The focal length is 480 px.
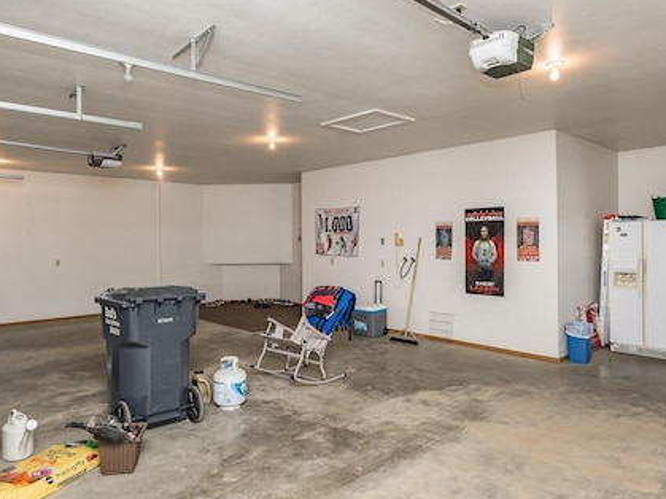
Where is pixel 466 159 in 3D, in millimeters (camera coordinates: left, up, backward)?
(-1913, 1286, -6969)

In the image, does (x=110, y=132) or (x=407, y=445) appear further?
(x=110, y=132)

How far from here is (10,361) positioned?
20.3ft

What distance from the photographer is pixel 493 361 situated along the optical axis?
240 inches

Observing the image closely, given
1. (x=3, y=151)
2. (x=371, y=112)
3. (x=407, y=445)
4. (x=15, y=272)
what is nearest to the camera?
(x=407, y=445)

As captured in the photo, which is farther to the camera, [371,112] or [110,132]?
[110,132]

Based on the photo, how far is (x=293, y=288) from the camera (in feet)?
38.6

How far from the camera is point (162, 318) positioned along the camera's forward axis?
395 cm

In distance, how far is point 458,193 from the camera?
7.08 meters

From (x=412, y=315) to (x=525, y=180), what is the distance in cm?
268

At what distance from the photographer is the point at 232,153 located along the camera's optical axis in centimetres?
761

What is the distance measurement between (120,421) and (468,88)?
4.06m

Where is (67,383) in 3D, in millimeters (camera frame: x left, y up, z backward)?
(2889, -1462, -5203)

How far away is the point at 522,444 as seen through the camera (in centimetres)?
361

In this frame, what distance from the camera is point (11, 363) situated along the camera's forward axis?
20.0 ft

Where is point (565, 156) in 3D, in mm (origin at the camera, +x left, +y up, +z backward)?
(-2957, 1184, -6210)

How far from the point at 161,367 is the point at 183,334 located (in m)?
0.32

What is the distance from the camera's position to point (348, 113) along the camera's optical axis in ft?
17.3

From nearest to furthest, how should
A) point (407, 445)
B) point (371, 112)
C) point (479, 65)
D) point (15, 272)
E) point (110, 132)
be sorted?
point (479, 65) → point (407, 445) → point (371, 112) → point (110, 132) → point (15, 272)

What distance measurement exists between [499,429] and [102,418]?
3144mm

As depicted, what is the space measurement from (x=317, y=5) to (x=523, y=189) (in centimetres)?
439

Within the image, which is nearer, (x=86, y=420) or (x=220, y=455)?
(x=220, y=455)

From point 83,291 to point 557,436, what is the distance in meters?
9.22
